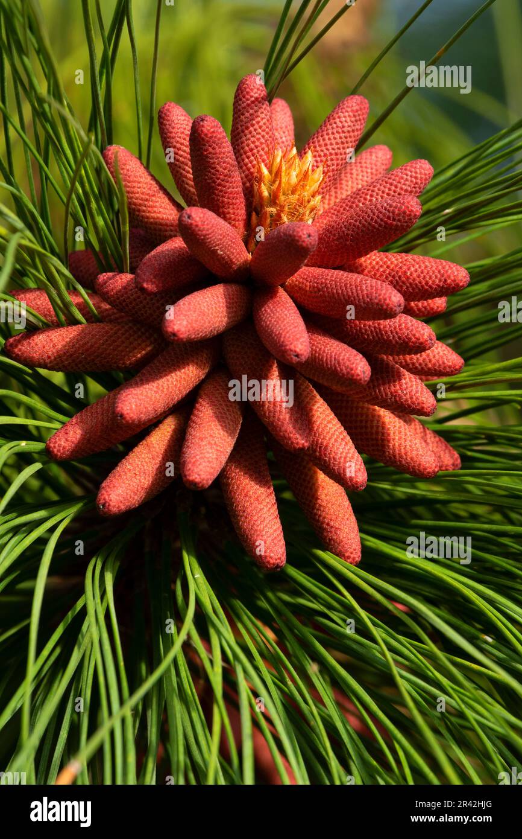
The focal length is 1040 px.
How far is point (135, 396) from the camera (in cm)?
16.2
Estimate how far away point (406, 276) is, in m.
0.172
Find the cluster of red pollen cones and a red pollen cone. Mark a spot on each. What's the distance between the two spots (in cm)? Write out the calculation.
Cluster of red pollen cones: at (261, 324), depth ≈ 16.5 cm
Red pollen cone: at (253, 498), depth ≈ 16.9 cm
Difference across the image ≈ 2.8 cm
Depth difference = 16.9 - 16.5 = 0.4 cm
Straight-line distance = sqrt(difference across the image^2 + depth difference^2) = sqrt(2.8^2 + 0.4^2) = 2.8 cm
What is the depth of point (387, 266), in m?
0.174
